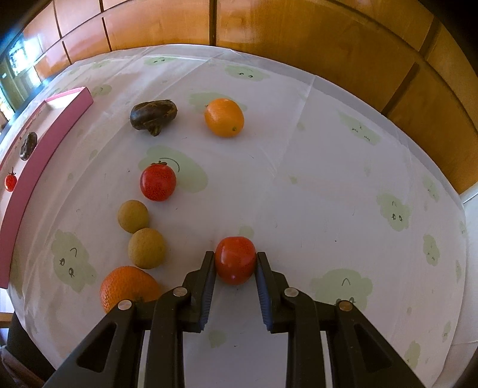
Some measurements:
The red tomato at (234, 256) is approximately 25 millimetres in width.
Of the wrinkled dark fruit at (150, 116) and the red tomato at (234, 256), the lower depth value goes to the red tomato.
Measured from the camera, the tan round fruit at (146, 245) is 102 millimetres away.
